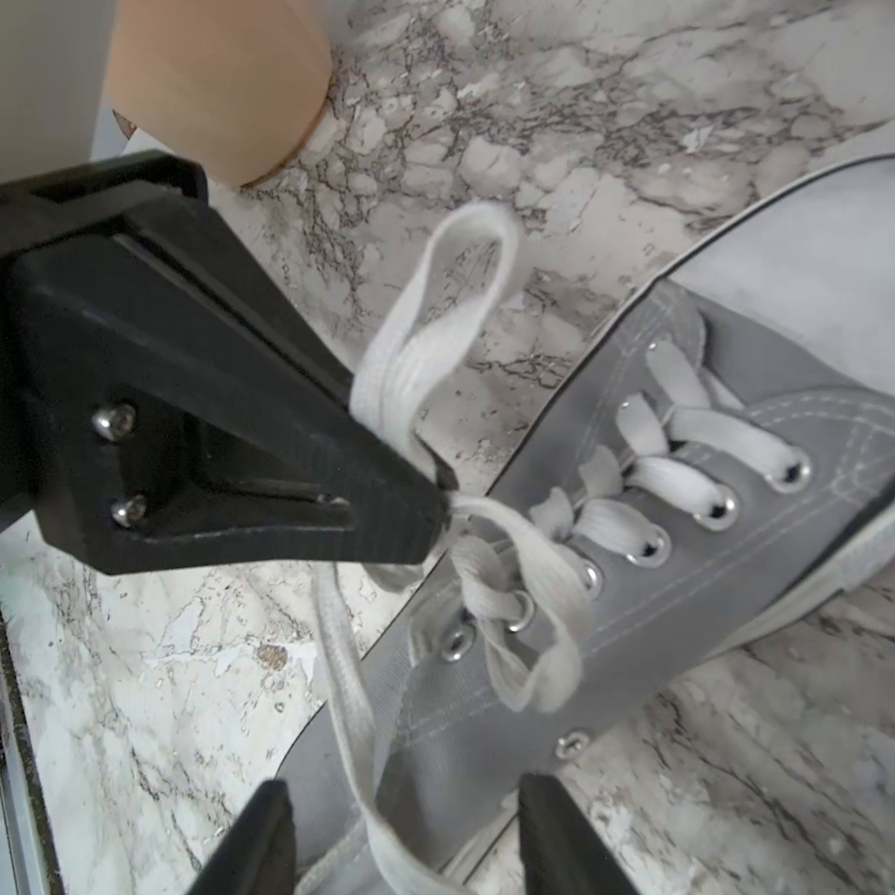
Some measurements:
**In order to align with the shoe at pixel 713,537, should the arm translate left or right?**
It's right for the shoe at pixel 713,537.

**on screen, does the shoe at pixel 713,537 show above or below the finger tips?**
In the image, the shoe at pixel 713,537 is above the finger tips.

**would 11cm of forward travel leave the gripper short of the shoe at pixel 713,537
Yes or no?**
No

